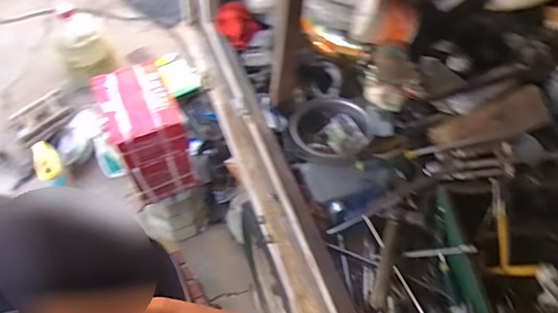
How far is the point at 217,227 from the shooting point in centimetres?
172.6

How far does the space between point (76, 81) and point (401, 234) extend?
139.0cm

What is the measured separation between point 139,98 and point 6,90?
2.699ft

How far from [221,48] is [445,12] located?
59.4cm

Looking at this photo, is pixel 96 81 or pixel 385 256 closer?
pixel 385 256

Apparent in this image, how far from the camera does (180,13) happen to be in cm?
212.4

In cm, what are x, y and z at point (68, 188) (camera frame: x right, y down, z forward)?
(-82.3, 12.5, 183.5)

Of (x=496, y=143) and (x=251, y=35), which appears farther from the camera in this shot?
(x=251, y=35)

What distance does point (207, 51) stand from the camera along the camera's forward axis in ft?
4.311

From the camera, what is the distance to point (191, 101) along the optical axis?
5.997 feet

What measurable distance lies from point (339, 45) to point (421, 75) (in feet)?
0.834

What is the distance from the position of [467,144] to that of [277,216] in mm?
455

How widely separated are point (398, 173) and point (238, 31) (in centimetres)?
59.5

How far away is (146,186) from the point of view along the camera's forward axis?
4.712 ft

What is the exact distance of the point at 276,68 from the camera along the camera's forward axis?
1.111 m

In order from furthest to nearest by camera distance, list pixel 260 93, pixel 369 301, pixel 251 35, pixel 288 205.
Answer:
pixel 251 35 > pixel 260 93 > pixel 288 205 > pixel 369 301

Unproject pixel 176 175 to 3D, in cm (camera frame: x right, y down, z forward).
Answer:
(-32.5, 5.9, 148.2)

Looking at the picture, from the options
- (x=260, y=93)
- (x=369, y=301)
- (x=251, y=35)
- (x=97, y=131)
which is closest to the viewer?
(x=369, y=301)

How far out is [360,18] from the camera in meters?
1.140

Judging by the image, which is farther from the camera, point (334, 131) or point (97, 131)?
point (97, 131)

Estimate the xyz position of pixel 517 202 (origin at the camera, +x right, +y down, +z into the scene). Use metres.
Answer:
(0.527, 0.101, 1.033)

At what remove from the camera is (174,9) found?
7.007 feet

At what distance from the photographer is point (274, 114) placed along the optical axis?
1136mm
